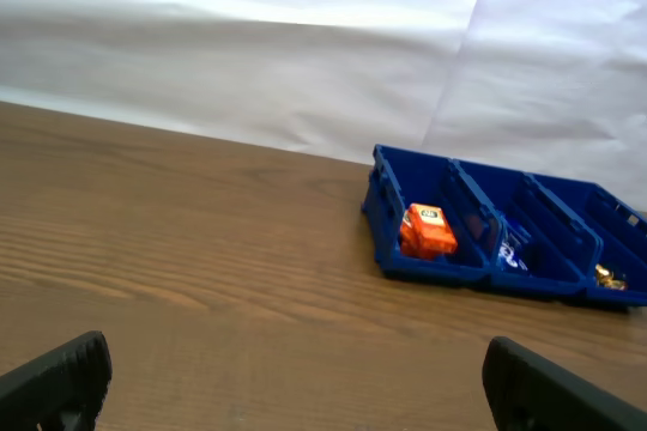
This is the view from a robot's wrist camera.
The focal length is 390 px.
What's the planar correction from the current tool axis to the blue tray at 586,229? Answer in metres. The gripper should go 0.27m right and 0.11m down.
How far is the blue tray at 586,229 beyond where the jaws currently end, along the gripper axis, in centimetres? About 28cm along the axis.
